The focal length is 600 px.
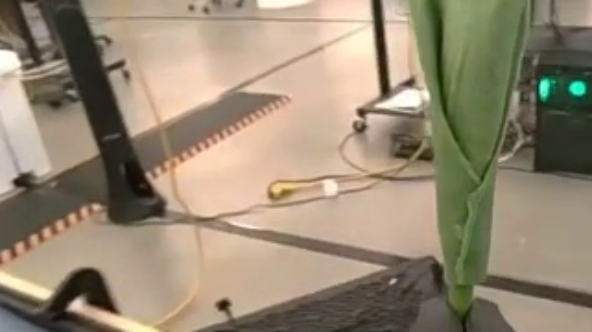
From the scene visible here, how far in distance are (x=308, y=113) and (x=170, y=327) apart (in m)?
2.139

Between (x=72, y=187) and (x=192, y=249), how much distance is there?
1.169m

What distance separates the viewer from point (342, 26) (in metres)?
5.507

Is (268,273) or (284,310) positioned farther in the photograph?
(268,273)

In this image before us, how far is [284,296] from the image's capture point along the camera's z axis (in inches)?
85.60

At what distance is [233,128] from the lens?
394.4 centimetres

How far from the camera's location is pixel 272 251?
2.481 m

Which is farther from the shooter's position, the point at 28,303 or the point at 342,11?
the point at 342,11

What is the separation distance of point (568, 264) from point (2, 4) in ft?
14.415

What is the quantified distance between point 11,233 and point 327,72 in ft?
8.270

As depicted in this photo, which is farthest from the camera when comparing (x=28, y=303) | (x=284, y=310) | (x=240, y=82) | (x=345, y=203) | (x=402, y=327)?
(x=240, y=82)

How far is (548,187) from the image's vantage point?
250.9 cm

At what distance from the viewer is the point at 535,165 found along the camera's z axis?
2.747 metres

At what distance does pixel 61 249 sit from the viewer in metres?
2.806

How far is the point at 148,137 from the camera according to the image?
393.1 centimetres

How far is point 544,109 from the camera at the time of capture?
8.568ft

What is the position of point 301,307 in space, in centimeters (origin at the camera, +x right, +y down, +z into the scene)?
(1.1, 25.1, 106.1)

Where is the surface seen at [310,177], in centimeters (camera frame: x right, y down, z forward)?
(8.5, 6.5, 309.4)

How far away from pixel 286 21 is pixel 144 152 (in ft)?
8.575

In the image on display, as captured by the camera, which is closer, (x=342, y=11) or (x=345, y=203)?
(x=345, y=203)

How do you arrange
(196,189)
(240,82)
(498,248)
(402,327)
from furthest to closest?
(240,82) > (196,189) > (498,248) > (402,327)

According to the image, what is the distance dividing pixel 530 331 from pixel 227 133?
2.552 metres

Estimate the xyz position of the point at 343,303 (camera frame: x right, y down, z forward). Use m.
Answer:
(0.085, 0.243, 1.044)
